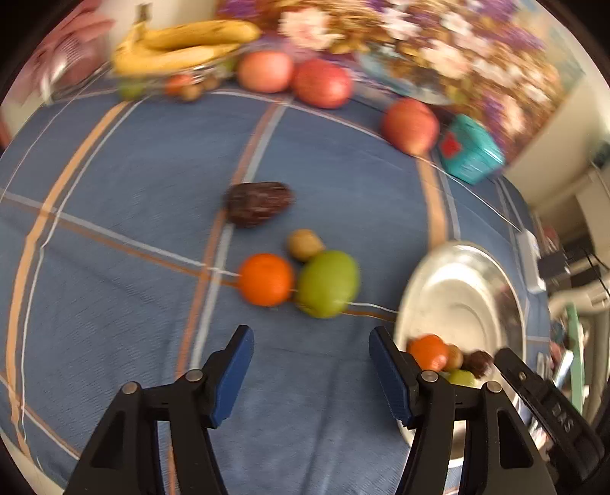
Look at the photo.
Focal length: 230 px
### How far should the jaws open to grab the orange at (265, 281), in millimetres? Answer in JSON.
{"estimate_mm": 36}

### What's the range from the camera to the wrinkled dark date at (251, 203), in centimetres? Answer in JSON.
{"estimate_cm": 15.8}

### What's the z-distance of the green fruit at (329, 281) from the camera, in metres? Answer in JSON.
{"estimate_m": 0.153}

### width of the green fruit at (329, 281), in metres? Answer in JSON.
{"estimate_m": 0.051}

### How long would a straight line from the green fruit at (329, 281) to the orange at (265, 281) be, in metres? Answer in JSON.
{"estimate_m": 0.041}

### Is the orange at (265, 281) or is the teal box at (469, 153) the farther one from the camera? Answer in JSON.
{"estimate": "teal box"}

